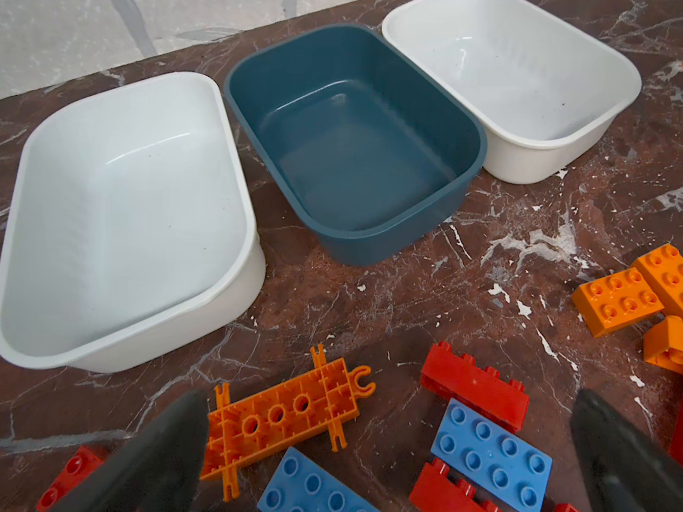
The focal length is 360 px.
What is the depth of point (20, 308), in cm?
23.8
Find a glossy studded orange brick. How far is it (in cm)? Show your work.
Position in the image: (615, 300)
Edges: (582, 314), (649, 286)
Size in the image = √((649 - 582)² + (314 - 286)²) = 73 px
Physical size ≈ 5.3 cm
Distance from the camera = focal length × physical size / size in the image = 360 × 5.3 / 73 = 26.1 cm
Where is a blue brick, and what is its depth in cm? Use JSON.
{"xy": [305, 500], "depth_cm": 20.4}
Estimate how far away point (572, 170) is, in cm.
35.4
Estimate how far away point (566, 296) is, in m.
0.286
